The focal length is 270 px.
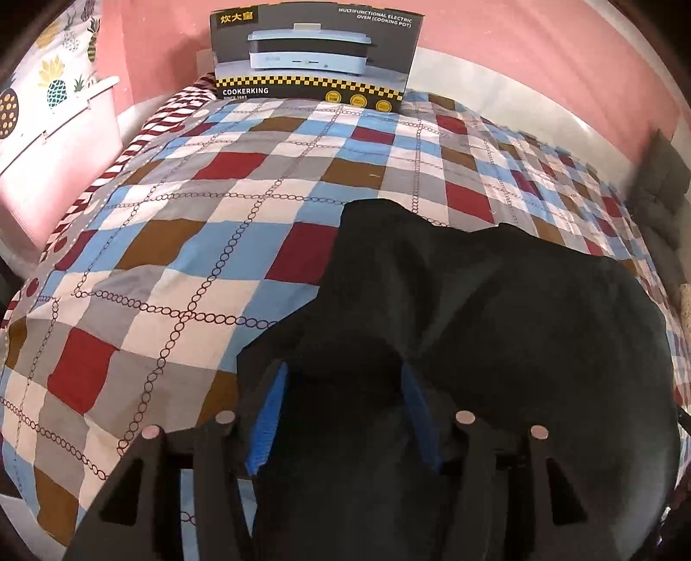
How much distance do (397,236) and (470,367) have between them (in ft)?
0.28

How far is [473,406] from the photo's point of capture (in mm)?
117

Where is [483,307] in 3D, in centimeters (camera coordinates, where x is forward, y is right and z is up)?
(13.9, 8.3, -0.7)

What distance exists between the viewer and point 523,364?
12.2 centimetres

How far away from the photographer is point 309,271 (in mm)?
213

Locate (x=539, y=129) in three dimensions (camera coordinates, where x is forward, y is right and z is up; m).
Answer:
(0.521, 0.614, 0.516)

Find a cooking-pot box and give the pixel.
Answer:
(315,52)

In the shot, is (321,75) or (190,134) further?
(321,75)

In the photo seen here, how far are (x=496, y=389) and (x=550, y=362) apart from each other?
0.145ft

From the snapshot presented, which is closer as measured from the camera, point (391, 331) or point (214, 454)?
point (214, 454)

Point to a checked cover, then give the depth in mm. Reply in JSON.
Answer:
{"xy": [172, 258], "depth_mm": 200}

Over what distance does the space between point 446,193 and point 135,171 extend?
17.90 inches

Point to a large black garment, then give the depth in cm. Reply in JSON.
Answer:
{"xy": [496, 302], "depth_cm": 14.0}

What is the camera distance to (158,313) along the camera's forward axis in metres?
0.17

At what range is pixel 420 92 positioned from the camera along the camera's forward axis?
531 mm

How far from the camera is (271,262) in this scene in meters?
0.21

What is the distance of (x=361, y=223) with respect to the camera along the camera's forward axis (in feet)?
0.51

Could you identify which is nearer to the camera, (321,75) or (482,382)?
(482,382)

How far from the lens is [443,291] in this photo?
0.457ft

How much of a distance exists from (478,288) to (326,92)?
52.8cm
